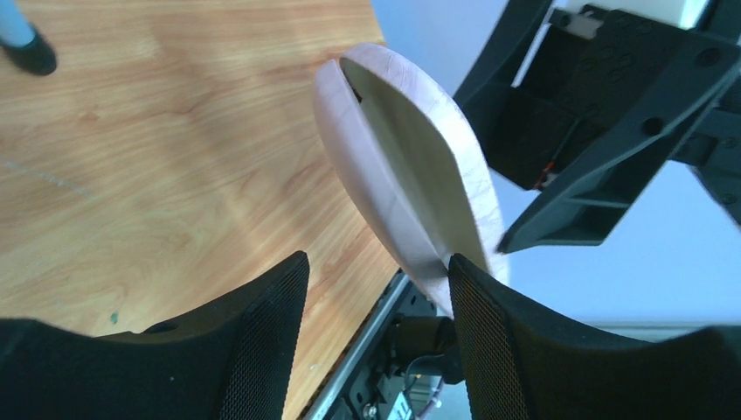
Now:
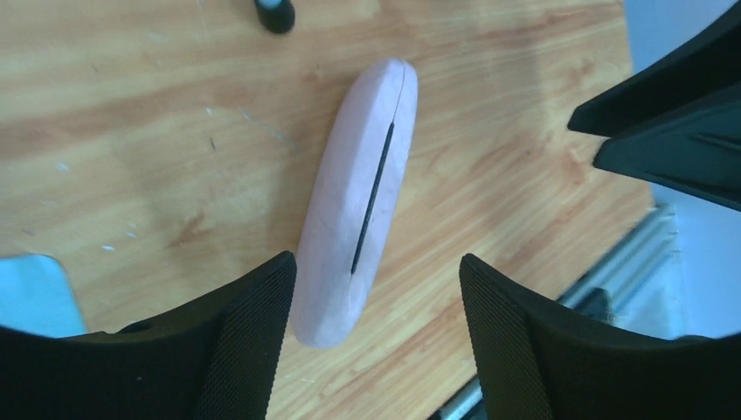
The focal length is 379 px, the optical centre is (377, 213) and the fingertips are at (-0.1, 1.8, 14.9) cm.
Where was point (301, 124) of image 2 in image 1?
[85, 167]
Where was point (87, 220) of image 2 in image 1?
out of view
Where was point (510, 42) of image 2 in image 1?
[298, 76]
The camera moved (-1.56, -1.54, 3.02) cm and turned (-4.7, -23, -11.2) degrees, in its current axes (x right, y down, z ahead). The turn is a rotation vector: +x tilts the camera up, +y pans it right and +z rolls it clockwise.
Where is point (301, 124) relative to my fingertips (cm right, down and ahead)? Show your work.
Same point in image 1: (85, 167)
Lens distortion: small, but there's too little parallax to triangulate reliably
Depth: about 22.5 cm
Right of the camera = (x - centre x) * depth / focal length = (301 - 377) * 22.5 / 379 = -4.5 cm
Down from the camera = (y - centre y) * depth / focal length = (124 - 213) * 22.5 / 379 = -5.3 cm
From the fingertips = (right, down, depth) - fingertips = (-4.5, -5.3, 22.5) - (-0.1, 1.8, 14.9) = (-4.4, -7.1, 7.6) cm
Would closing now pinch that exact spot? no
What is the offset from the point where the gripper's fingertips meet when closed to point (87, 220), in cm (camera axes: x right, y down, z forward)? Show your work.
Same point in image 1: out of view, so can't triangulate
Depth: about 17.1 cm
Right of the camera: about -13.3 cm
Down from the camera: about 0.3 cm
From the fingertips = (right, down, depth) - fingertips = (-13.3, 0.3, 17.1) - (-0.1, 1.8, 14.9) = (-13.2, -1.5, 2.2) cm
Would closing now pinch that exact spot? no
